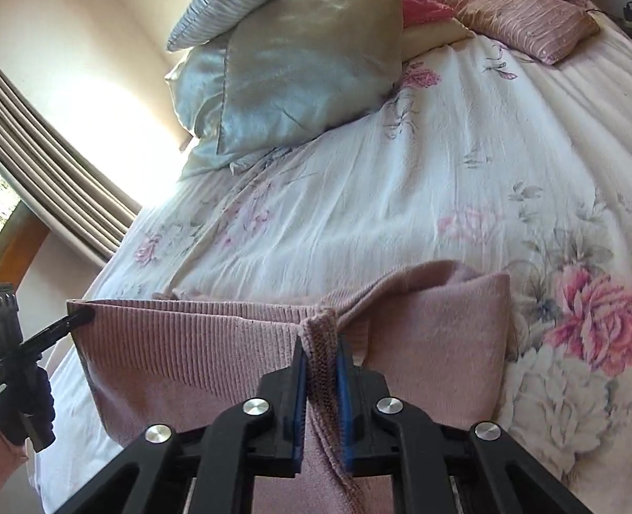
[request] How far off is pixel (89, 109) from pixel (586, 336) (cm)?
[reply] 185.9
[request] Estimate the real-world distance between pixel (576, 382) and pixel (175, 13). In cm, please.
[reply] 225.7
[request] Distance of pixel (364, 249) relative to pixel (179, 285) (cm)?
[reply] 35.3
